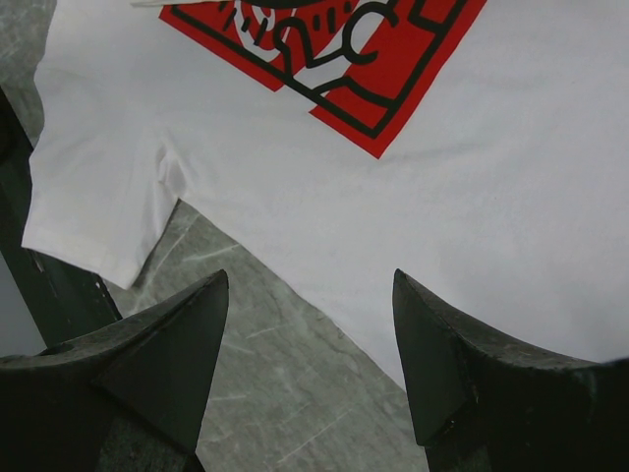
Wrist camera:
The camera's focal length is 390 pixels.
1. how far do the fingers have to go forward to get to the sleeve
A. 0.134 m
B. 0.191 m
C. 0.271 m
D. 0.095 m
B. 0.191 m
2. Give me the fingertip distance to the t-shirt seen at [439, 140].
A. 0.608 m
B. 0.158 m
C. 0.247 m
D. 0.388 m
B. 0.158 m
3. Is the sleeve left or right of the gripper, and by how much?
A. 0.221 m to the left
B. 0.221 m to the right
A. 0.221 m to the left
